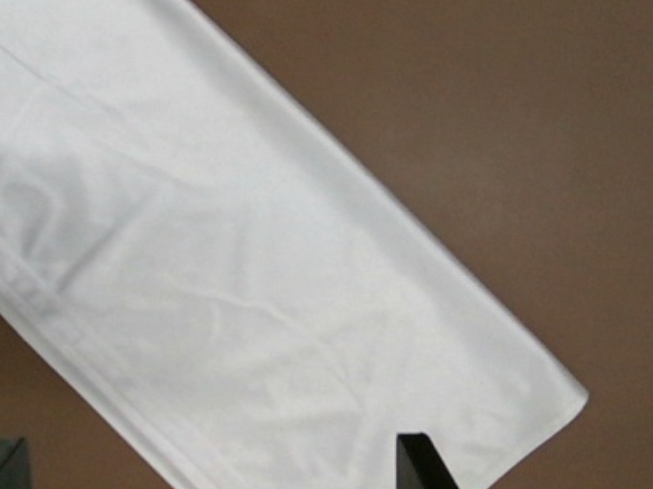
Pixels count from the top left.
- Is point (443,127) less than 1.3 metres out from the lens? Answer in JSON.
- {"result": true}
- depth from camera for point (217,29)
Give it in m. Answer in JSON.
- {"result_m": 0.553}
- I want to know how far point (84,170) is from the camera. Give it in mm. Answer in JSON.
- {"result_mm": 541}
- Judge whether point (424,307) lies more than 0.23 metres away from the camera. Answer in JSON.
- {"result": true}
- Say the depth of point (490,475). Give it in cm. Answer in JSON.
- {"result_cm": 56.5}
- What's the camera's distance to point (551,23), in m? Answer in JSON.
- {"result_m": 0.574}
